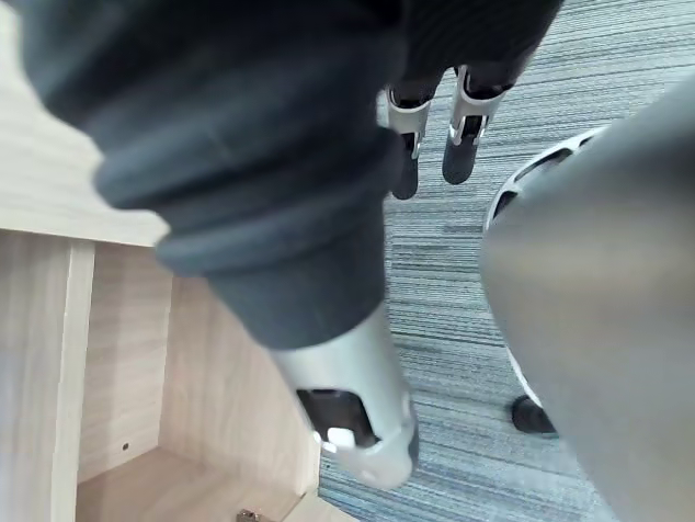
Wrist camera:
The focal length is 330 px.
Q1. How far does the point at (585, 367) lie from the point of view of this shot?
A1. 4.5 in

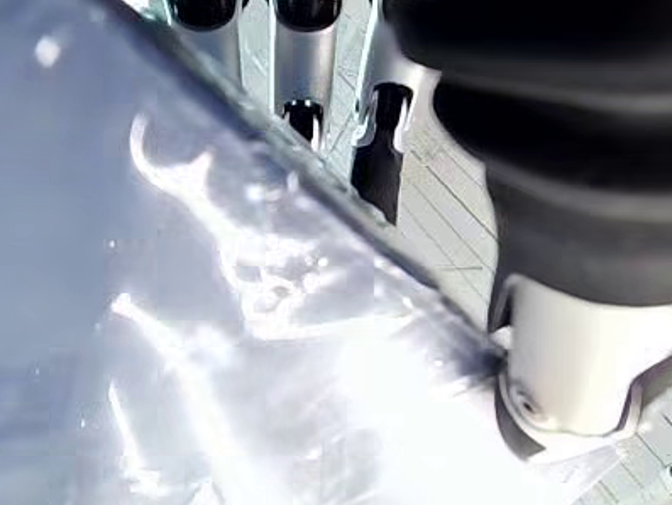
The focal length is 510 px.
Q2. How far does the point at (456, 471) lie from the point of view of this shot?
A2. 3.2 in

